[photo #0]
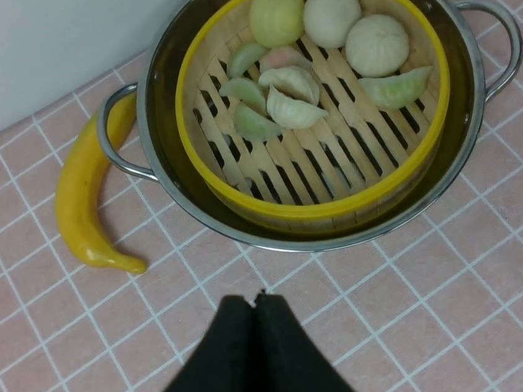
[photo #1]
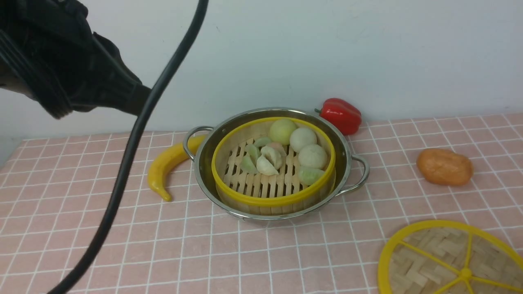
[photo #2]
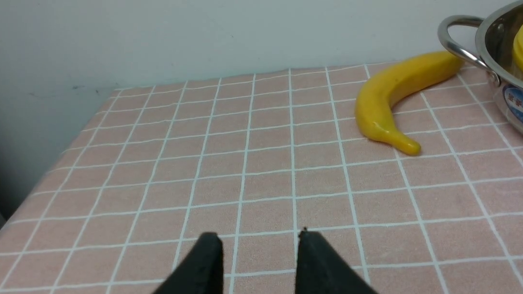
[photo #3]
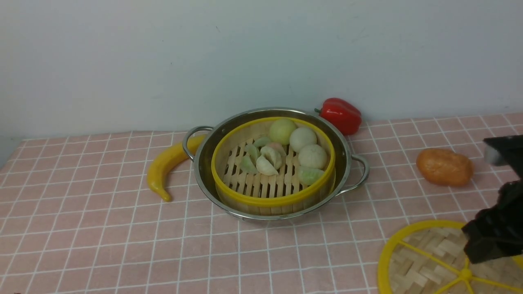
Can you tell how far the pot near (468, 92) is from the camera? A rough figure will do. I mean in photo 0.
Its depth is about 0.44 m.
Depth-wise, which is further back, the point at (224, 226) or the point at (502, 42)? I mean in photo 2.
My answer is the point at (502, 42).
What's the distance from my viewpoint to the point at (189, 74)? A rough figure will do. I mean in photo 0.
It's roughly 0.48 m from the lens.
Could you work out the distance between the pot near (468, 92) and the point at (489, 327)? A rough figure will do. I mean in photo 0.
0.18 m or so.
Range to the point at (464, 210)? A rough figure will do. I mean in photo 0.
It's 0.47 m away.
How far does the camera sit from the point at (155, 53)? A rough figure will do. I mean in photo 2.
Around 0.55 m.
